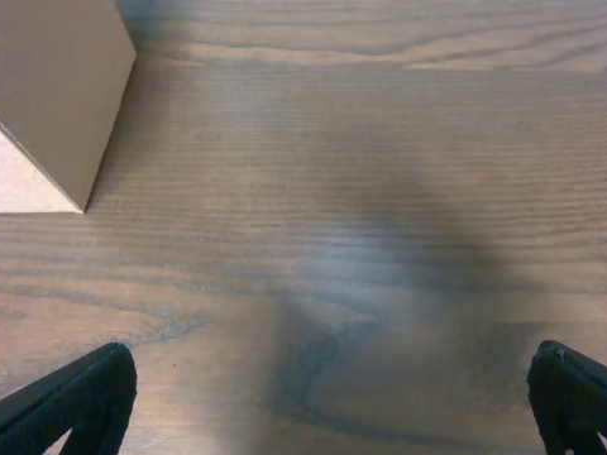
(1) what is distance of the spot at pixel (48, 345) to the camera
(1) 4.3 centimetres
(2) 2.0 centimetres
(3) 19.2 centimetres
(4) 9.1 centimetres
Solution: (3)
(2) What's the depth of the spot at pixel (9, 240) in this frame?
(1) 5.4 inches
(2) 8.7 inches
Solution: (2)
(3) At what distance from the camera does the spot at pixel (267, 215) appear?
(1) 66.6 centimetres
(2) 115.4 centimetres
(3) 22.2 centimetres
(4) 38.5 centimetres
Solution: (3)
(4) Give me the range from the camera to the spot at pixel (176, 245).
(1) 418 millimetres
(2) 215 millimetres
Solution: (2)
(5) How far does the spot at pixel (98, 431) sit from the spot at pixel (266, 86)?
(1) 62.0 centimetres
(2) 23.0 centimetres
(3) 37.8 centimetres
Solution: (2)
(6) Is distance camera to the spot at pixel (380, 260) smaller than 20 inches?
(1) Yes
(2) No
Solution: (1)
